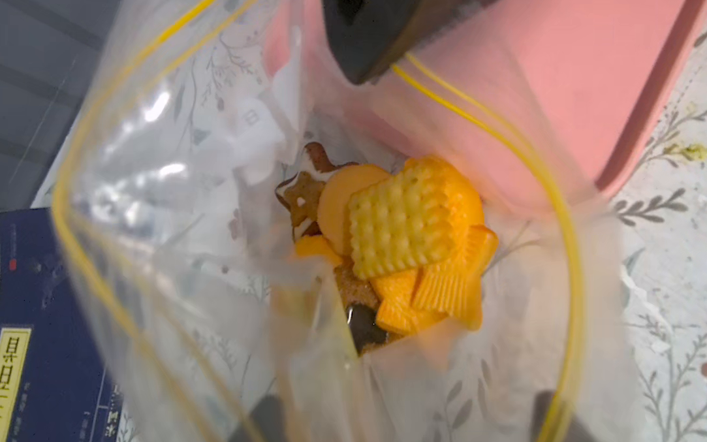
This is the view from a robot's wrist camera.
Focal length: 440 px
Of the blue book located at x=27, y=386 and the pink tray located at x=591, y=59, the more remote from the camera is the blue book.
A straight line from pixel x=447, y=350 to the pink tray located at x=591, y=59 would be 12.7 centimeters long.
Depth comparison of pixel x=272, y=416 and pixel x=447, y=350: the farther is pixel x=447, y=350.
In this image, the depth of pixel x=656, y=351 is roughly 14.4 centimeters.
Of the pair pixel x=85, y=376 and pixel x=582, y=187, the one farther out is pixel x=85, y=376.
